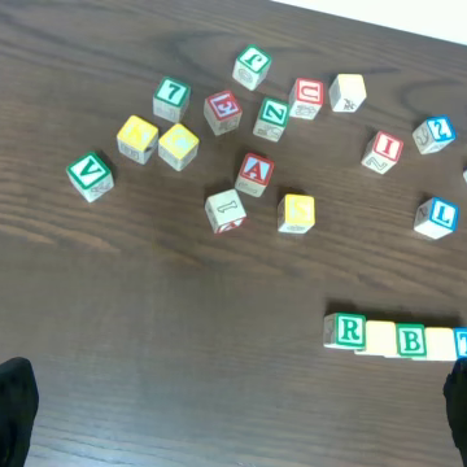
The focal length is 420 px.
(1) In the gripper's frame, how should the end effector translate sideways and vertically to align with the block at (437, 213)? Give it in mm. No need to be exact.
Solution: 209 right; 102 down
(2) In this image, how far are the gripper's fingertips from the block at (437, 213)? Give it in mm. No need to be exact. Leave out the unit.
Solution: 408
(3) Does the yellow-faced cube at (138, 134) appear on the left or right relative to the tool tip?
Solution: left
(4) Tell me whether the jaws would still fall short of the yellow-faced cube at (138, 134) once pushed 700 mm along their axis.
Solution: No.
